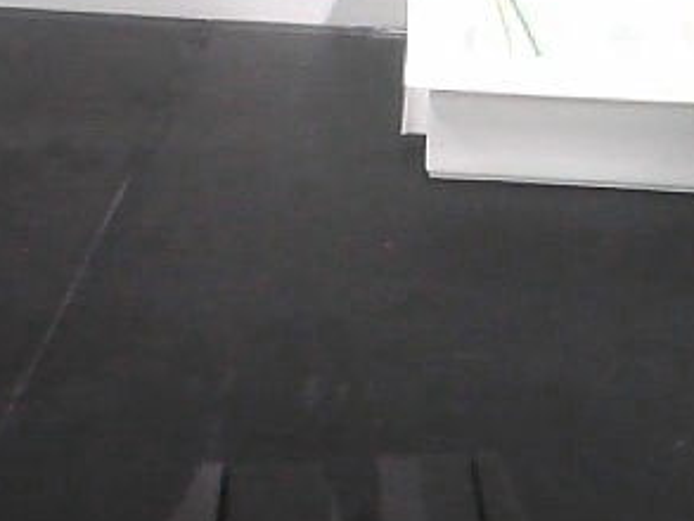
**Question:** Who's farther from the camera here, the surface at (x=15, y=261) or the surface at (x=536, y=474)?
**Answer:** The surface at (x=15, y=261).

**Question:** Who's farther from the camera here, the surface at (x=195, y=285) or the surface at (x=313, y=181)?
**Answer:** The surface at (x=313, y=181).

**Question:** how far away is the surface at (x=230, y=266) from the camera in this shot
**Answer:** 0.461 m.

**Question:** Can you tell if the surface at (x=408, y=200) is more than 0.83 m away from the camera?
**Answer:** No.

